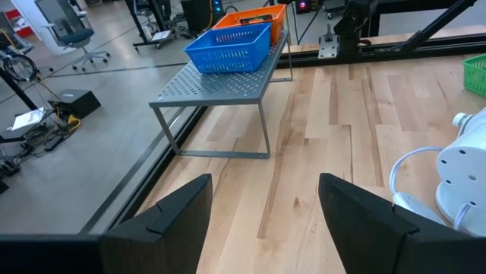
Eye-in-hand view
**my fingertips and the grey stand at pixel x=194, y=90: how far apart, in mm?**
377 mm

